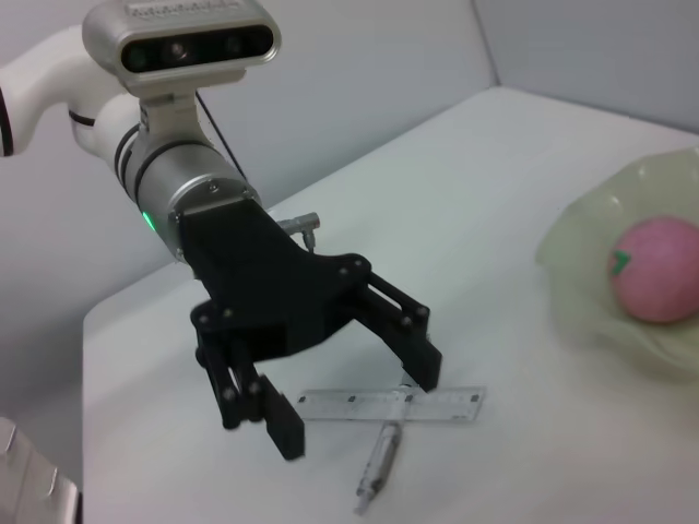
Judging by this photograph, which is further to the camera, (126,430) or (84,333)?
(84,333)

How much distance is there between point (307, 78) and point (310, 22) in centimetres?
6.3

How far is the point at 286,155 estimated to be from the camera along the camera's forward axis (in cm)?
84.3

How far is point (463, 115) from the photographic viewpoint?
0.84 m

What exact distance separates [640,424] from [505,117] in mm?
487

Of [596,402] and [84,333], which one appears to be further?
[84,333]

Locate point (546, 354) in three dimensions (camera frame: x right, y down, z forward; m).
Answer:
(0.127, 0.061, 0.446)

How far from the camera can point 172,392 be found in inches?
23.07

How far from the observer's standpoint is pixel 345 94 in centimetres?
82.8

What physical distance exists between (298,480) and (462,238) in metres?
0.27

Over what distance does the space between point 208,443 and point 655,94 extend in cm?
50.4

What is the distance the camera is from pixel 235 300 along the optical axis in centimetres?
30.0

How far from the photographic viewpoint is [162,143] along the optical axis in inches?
14.73

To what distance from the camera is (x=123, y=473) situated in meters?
0.52

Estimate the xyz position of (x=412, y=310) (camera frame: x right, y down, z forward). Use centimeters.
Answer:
(2.7, 2.3, 31.8)

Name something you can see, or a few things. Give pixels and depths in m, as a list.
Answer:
- ruler (393, 404): 0.454 m

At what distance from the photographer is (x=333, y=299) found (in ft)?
1.02

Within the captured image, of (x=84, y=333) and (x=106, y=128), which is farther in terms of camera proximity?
(x=84, y=333)
